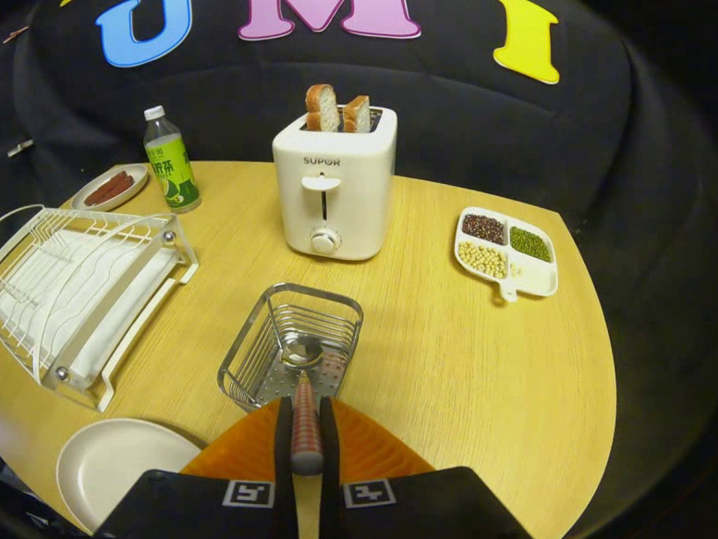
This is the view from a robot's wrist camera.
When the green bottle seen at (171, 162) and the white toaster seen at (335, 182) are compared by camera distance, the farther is the green bottle.
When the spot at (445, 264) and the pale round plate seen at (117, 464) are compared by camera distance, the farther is the spot at (445, 264).
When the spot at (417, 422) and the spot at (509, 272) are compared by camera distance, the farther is the spot at (509, 272).
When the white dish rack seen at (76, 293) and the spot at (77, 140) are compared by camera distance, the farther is the spot at (77, 140).
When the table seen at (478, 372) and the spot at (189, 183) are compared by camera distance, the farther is the spot at (189, 183).
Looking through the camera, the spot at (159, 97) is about 49.1 centimeters away.
